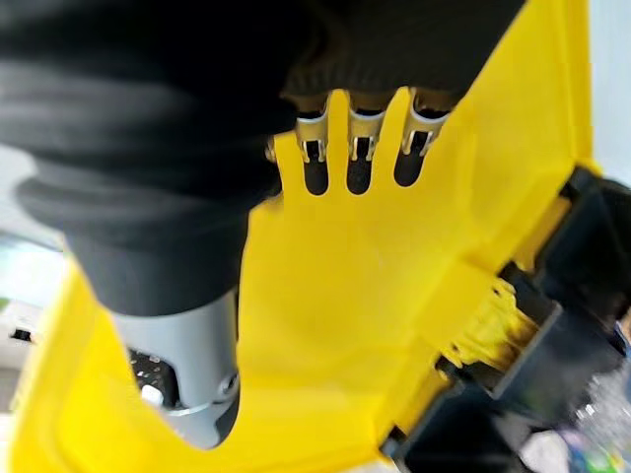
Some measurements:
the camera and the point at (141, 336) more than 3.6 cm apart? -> Yes
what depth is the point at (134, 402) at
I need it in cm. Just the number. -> 12.3
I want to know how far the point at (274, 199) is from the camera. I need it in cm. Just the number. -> 15.8
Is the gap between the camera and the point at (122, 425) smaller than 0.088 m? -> No
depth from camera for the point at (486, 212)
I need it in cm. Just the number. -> 26.5
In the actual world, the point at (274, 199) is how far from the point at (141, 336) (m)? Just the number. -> 0.104
